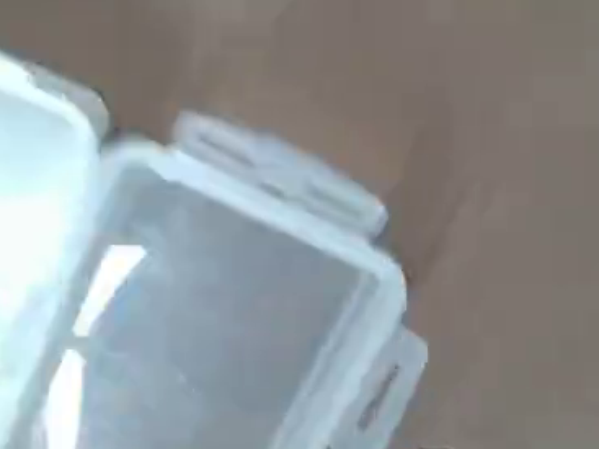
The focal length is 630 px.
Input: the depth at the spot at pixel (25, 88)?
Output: 25.8 centimeters
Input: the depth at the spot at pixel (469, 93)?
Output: 39.6 centimeters
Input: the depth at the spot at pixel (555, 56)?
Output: 39.4 centimeters
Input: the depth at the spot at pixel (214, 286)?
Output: 41.4 centimeters
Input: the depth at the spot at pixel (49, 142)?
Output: 37.0 centimeters
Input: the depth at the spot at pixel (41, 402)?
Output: 42.4 centimeters
